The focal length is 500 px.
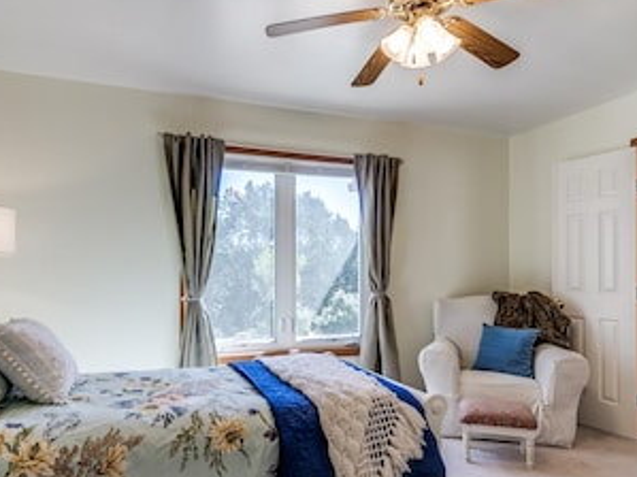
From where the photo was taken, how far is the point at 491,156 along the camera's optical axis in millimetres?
4628

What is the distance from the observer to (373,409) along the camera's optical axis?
1.74 meters

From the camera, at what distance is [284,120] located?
3851 mm

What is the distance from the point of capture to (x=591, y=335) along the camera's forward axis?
3.81m

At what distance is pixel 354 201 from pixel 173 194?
1.45m

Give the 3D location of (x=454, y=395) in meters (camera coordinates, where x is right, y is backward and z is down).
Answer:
(0.91, -3.35, 1.07)

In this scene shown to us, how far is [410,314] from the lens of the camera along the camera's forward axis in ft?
13.7

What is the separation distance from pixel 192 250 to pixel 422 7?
215 centimetres

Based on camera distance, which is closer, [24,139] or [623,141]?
[24,139]

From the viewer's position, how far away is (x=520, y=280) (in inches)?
177

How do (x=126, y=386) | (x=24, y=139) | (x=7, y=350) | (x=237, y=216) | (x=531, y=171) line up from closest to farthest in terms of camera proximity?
(x=7, y=350), (x=126, y=386), (x=24, y=139), (x=237, y=216), (x=531, y=171)

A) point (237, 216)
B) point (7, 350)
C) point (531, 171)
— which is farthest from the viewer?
point (531, 171)

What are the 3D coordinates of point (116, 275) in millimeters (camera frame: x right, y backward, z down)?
(-1362, -3324, 262)

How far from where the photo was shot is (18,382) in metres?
1.64

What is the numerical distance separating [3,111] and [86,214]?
0.77m

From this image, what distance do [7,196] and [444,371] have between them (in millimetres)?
3025

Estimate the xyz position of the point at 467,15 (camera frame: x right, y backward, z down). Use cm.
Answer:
(73, -256, -108)

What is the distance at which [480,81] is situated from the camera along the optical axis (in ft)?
11.1

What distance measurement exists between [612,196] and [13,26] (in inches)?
156

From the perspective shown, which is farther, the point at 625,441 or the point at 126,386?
the point at 625,441

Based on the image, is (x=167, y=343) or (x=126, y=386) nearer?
(x=126, y=386)

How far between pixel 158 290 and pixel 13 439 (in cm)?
208

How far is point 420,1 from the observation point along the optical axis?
1907 mm
